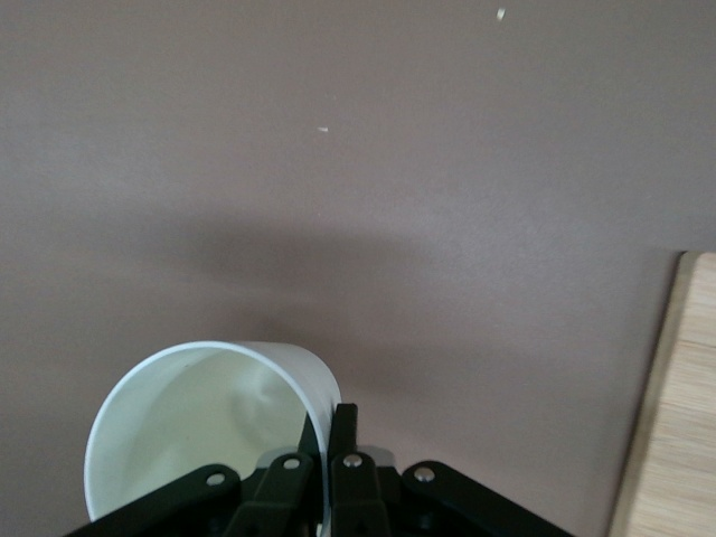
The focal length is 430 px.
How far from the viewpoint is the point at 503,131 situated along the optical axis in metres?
0.26

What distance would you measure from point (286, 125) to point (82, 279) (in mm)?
172

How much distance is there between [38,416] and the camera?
29.6cm

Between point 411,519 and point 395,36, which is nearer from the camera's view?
point 411,519

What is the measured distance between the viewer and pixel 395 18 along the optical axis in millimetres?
263

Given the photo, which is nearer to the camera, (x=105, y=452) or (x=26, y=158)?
(x=105, y=452)

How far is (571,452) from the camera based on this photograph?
0.27 meters

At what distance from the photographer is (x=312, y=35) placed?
267 mm

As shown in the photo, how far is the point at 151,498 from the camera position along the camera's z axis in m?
0.10

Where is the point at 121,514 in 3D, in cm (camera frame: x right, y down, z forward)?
(-5.4, 5.5, 9.7)

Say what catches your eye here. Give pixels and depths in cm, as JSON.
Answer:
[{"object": "cup", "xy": [207, 430], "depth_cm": 19.2}]

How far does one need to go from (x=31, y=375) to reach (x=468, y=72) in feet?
1.15

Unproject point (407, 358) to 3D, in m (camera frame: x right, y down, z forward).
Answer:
(0.030, 0.056, 0.273)

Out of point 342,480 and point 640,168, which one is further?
point 640,168

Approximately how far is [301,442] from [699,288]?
242mm

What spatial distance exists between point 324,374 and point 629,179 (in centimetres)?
21.2

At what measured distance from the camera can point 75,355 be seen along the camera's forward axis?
29.2 cm

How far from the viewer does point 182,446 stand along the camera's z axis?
0.18 m
